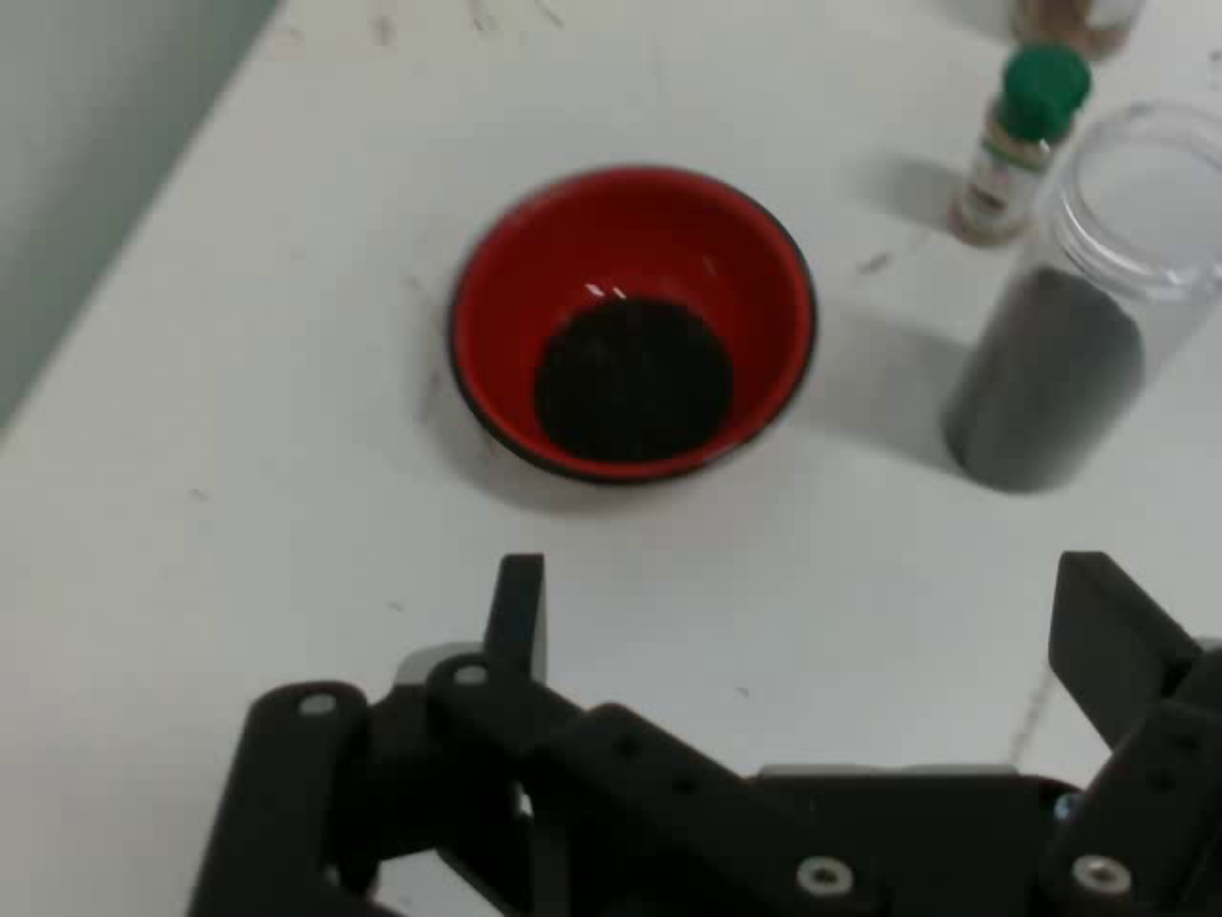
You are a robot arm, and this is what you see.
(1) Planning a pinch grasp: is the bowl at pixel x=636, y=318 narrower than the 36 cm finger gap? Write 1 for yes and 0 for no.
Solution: 1
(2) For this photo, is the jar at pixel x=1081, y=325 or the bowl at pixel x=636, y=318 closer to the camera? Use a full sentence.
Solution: Of the jar at pixel x=1081, y=325 and the bowl at pixel x=636, y=318, the shallower in depth is the jar.
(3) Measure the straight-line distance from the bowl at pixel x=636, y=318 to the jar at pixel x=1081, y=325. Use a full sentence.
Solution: The bowl at pixel x=636, y=318 and the jar at pixel x=1081, y=325 are 21.0 cm apart.
